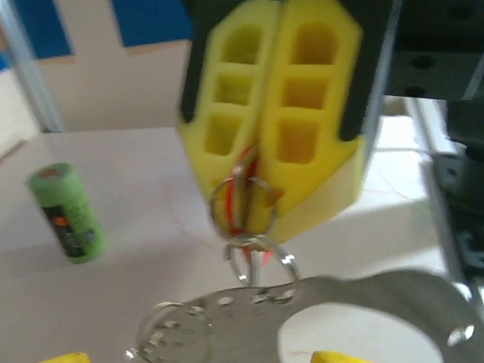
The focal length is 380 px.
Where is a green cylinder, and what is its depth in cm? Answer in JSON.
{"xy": [55, 186], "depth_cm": 38.4}
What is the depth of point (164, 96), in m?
0.759
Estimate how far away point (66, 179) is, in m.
0.388
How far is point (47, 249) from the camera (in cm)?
47.9
